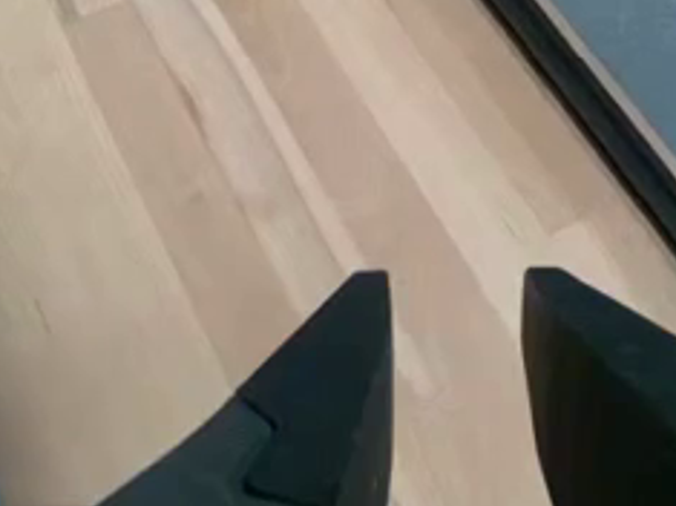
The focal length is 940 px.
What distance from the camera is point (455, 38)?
1.849 ft

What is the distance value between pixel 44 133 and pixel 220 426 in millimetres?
525

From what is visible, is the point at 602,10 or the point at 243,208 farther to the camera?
the point at 602,10

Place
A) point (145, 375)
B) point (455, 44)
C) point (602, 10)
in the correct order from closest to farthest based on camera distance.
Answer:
point (145, 375)
point (455, 44)
point (602, 10)

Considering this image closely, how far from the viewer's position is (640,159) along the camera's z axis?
51.7 cm

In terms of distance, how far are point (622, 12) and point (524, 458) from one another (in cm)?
119.9

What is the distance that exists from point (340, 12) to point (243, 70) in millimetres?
72

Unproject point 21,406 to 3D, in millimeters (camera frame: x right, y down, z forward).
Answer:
(-164, 79, 501)

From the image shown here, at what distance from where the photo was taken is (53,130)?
0.562 meters

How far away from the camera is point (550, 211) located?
518 millimetres

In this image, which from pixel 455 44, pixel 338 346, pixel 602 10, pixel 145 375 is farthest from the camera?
pixel 602 10

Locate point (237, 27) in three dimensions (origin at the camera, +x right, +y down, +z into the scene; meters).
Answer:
(-0.063, -0.143, 0.580)

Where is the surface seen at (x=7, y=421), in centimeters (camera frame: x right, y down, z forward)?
(-17.1, 8.6, 49.9)

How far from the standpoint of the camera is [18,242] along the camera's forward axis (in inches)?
21.09

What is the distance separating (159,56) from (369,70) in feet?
0.432

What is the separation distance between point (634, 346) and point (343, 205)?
17.64 inches

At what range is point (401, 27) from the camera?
0.570 m

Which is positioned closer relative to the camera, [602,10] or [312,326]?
[312,326]

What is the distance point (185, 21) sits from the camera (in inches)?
23.01

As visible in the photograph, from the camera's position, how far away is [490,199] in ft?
1.718

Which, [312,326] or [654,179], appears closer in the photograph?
[312,326]

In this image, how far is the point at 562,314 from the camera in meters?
0.091

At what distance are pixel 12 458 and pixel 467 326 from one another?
0.243 meters
